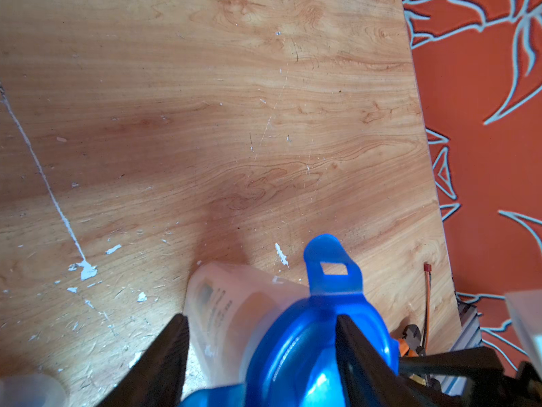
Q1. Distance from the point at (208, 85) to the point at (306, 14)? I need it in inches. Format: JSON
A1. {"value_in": 7.0}

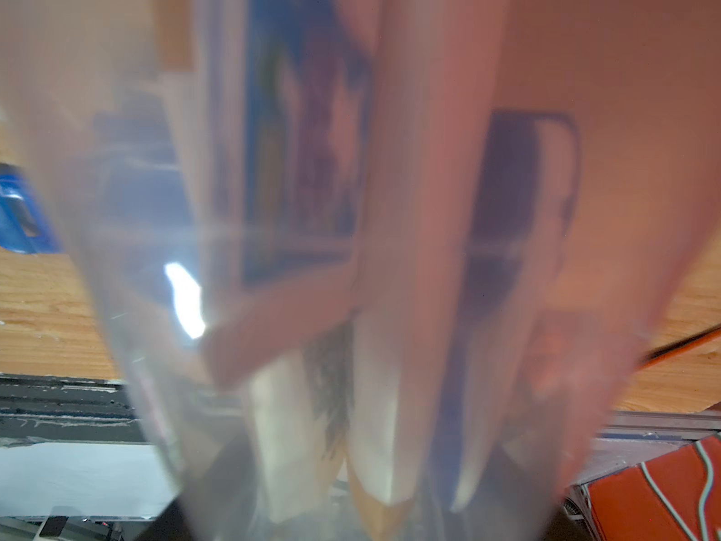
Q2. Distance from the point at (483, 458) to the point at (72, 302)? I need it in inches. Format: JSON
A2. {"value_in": 10.2}

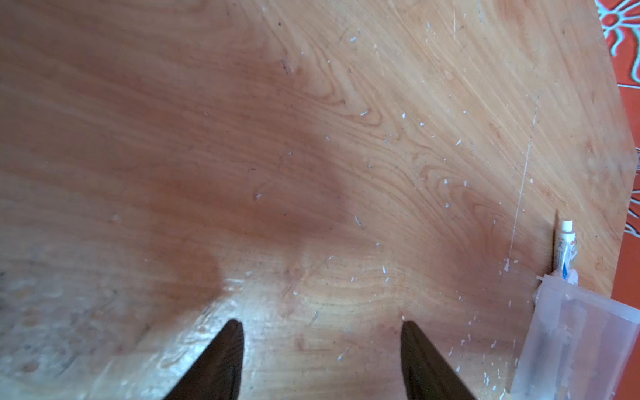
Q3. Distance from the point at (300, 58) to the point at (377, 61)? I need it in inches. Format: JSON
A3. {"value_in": 2.0}

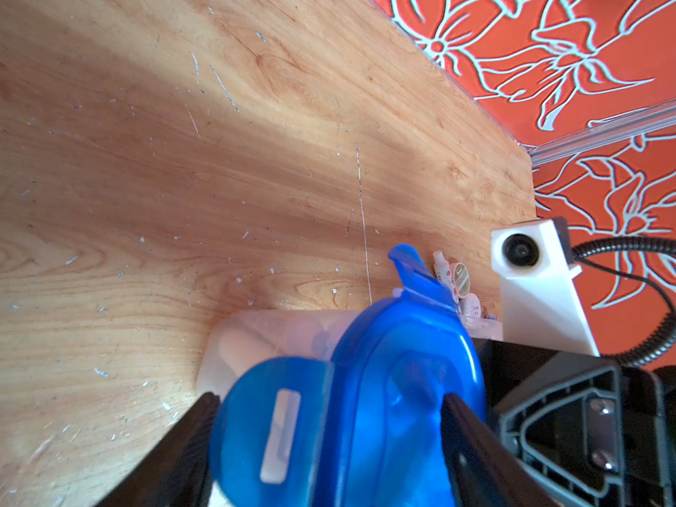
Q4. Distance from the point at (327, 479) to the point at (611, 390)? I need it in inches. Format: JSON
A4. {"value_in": 5.3}

